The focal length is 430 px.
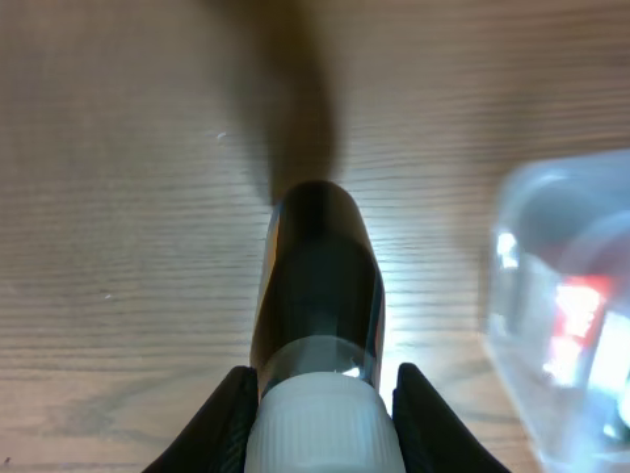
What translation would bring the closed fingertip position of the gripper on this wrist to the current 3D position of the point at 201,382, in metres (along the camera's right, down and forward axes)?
(-0.062, 0.048, 0.142)

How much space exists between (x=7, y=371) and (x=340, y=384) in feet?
0.750

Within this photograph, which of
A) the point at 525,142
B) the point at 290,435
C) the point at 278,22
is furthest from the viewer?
the point at 525,142

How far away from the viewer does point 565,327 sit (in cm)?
19.5

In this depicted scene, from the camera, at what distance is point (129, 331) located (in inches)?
8.59

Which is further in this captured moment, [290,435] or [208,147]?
[208,147]

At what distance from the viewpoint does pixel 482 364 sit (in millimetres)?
243

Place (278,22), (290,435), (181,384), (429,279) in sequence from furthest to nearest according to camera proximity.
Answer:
(181,384) → (429,279) → (278,22) → (290,435)

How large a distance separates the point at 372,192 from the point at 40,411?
0.224 meters

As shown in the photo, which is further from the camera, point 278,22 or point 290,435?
point 278,22

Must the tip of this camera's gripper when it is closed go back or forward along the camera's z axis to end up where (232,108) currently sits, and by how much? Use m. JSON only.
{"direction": "forward", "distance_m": 0.076}

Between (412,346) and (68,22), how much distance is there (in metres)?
0.214

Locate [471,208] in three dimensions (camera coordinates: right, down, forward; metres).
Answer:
(0.073, -0.013, 0.198)

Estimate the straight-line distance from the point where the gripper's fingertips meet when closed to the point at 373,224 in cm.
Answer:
11.4

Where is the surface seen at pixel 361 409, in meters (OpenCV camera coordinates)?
(0.008, 0.031, 0.077)

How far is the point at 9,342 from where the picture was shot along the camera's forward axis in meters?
0.217

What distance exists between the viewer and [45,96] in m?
0.165

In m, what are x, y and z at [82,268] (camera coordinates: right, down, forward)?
(-0.110, 0.015, 0.200)

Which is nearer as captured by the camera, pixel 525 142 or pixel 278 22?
pixel 278 22

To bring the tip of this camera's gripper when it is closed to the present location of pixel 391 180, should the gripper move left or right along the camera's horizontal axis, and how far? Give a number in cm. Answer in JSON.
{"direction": "right", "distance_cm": 3.5}

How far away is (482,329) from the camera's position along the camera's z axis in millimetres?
230

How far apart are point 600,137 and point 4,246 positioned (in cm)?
27.2

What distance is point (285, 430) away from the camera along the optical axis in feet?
0.239

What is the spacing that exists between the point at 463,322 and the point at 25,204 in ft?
0.719

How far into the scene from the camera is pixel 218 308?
215mm

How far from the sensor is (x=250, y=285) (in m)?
0.210

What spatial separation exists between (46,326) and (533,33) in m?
0.259
